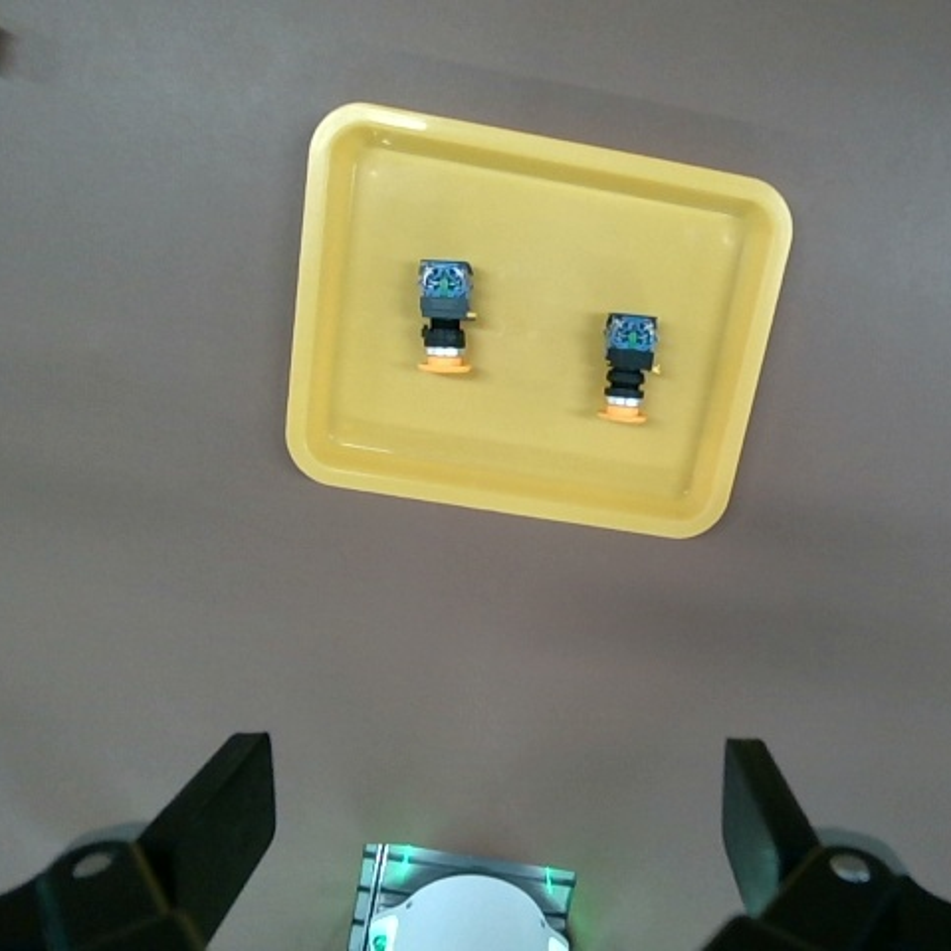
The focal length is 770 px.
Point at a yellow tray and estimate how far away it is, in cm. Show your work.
Location: (573, 232)
Endpoints: (299, 286), (762, 363)
Apparent size = √((762 - 299)² + (363 - 286)²) = 469 px
Real size ≈ 33.4 cm
Depth = focal length · real size / apparent size = 770 · 33.4 / 469 = 54.8 cm
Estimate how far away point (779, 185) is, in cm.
54.8
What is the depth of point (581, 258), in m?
0.560
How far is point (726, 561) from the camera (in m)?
0.625
